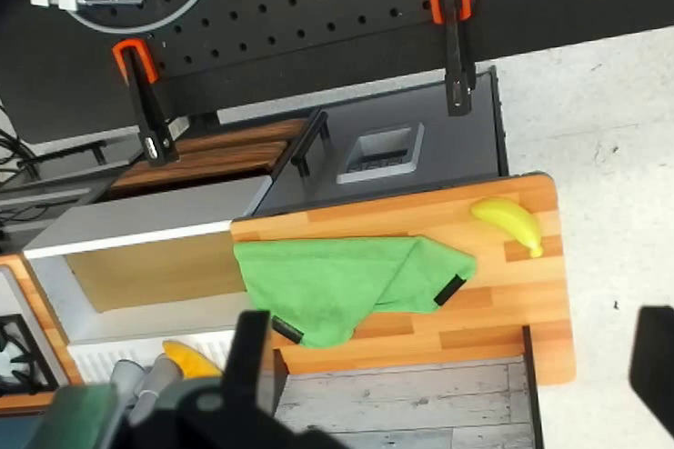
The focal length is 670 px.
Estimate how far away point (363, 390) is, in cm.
86.2
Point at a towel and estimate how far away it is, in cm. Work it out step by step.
Location: (334, 280)
Edges: (248, 296), (457, 289)
Size in the image = sqrt((457 - 248)^2 + (296 - 289)^2) = 209 px
Real size ≈ 26.4 cm
Distance = focal length * real size / size in the image = 670 * 26.4 / 209 = 84.6 cm
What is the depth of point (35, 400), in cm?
108.7
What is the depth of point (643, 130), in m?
1.256
